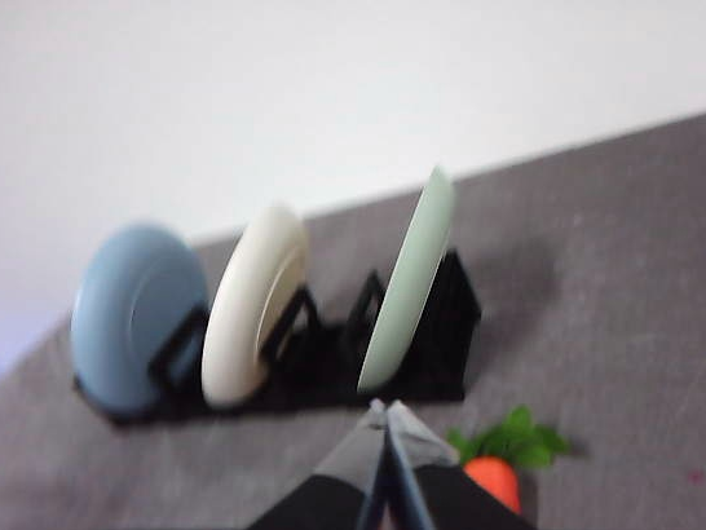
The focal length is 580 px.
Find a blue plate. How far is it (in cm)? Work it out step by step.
Location: (142, 283)
Edges: (89, 398), (174, 235)
Size in the image = sqrt((174 - 89)**2 + (398 - 235)**2) = 184 px
True size ~ 17.3 cm
Distance from the camera = focal length * true size / size in the image = 580 * 17.3 / 184 = 54.5 cm
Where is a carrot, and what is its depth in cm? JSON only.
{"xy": [494, 475], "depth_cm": 36.6}
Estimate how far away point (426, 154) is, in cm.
81.7
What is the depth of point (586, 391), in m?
0.437
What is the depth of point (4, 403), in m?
0.808
